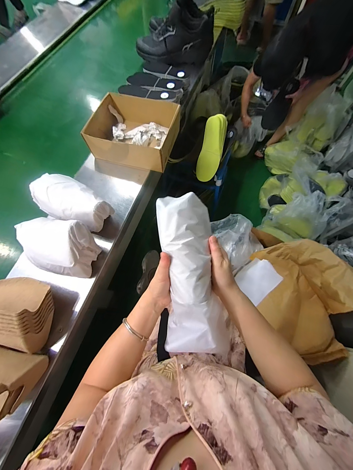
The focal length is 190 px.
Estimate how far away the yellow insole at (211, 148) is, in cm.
89.7
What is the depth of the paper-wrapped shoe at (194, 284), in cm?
36.0
